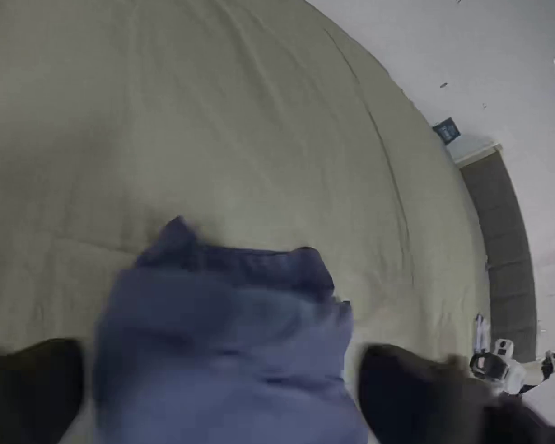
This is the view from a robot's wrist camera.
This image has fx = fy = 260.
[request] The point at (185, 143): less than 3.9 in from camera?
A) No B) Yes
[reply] A) No
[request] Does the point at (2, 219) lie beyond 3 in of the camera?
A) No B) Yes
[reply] B) Yes
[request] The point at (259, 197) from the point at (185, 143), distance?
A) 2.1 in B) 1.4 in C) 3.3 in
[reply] C) 3.3 in
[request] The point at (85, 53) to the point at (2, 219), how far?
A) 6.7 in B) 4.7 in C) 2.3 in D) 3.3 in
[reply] A) 6.7 in
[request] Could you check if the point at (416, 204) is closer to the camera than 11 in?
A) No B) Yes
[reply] A) No
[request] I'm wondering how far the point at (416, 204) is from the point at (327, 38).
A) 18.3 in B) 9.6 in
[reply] A) 18.3 in
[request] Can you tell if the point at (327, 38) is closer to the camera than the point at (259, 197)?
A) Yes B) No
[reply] B) No
